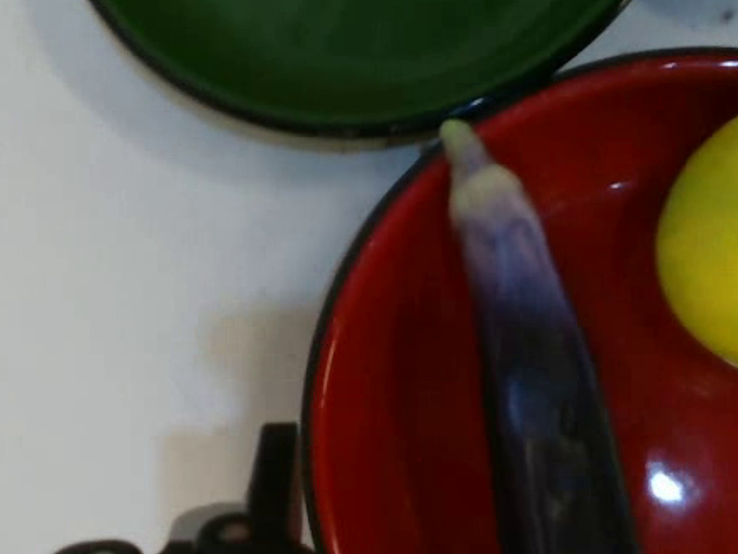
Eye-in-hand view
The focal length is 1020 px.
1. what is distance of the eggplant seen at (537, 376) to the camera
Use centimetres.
30.7 centimetres
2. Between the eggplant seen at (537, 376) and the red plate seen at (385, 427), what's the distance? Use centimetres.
6.0 centimetres
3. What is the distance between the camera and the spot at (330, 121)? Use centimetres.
33.9 centimetres
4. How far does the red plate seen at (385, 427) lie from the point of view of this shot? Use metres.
0.341 metres
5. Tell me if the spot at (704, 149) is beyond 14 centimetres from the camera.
yes
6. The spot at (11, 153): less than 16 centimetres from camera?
no
